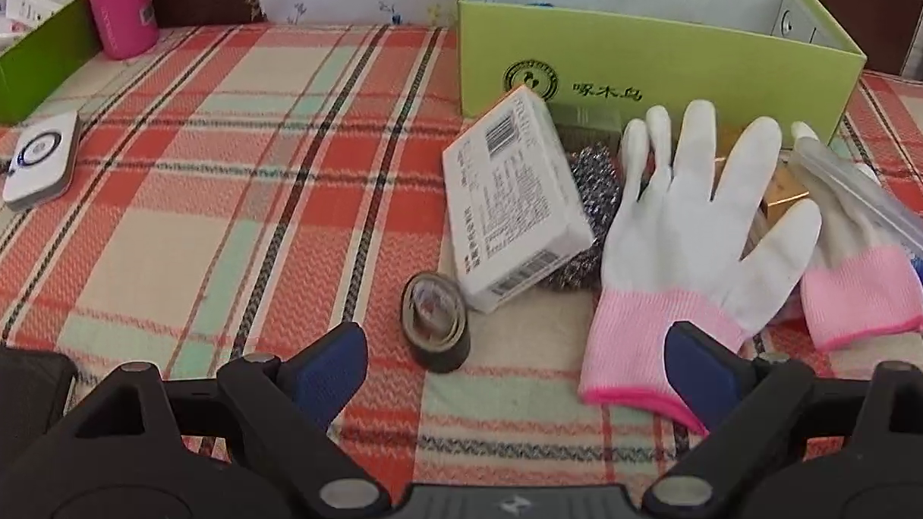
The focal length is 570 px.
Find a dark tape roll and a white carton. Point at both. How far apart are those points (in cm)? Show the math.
Dark tape roll: at (437, 320), depth ≈ 24.4 cm
White carton: at (511, 202), depth ≈ 26.8 cm
Offset across the image ≈ 6.1 cm
Depth offset = 26.8 - 24.4 = 2.4 cm
Total distance = √(offset across the image² + depth offset²) = √(6.1² + 2.4²) = 6.6 cm
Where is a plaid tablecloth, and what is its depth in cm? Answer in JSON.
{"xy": [204, 165], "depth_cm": 32.9}
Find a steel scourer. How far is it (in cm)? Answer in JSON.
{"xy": [593, 180], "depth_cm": 28.4}
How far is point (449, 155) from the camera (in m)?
0.327
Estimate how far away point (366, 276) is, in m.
0.278
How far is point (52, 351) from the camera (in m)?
0.206
